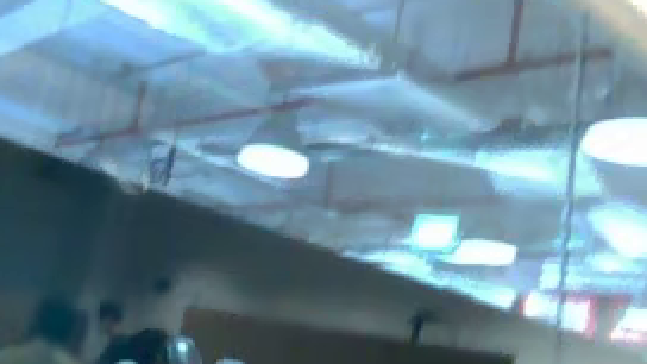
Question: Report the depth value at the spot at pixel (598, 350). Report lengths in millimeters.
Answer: 1198 millimeters

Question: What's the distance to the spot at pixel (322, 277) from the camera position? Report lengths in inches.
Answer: 34 inches

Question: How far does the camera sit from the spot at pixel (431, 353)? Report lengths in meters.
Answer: 1.01 meters

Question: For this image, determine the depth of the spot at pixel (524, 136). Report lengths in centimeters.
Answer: 370 centimeters

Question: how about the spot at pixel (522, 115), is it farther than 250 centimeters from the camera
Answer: yes

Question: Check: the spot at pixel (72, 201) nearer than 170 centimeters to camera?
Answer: yes

